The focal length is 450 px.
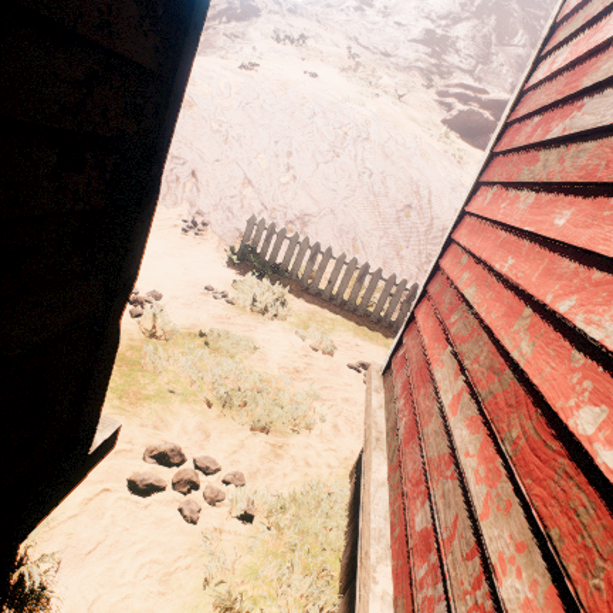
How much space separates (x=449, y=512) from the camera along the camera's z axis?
5.38ft

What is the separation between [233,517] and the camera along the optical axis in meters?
3.21

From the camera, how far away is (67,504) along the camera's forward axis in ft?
9.08

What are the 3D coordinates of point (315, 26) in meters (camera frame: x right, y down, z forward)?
(0.54, -17.50, 27.94)

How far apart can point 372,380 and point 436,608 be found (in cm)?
221

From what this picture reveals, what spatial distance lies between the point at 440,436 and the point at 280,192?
9.94 meters

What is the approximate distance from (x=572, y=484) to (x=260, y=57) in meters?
19.2

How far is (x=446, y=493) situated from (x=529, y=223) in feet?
3.86

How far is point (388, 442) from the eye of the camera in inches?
111

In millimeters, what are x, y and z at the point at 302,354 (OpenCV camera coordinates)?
(-59, 642, 6222)

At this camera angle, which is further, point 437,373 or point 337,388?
point 337,388

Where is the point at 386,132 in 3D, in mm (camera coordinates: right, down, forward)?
(2511, -5511, 14328)

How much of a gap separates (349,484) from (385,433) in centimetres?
119

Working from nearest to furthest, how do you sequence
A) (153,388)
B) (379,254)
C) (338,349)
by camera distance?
(153,388), (338,349), (379,254)

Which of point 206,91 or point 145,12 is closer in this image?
point 145,12

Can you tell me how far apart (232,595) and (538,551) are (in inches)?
81.1

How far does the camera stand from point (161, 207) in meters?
9.60

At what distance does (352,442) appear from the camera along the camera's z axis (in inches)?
185

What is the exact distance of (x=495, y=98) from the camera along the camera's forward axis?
20.5 m

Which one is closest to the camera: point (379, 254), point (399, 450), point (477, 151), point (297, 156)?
point (399, 450)

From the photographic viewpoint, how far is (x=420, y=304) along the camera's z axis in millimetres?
3552

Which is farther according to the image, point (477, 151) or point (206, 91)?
point (477, 151)

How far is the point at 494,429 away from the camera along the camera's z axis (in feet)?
5.07
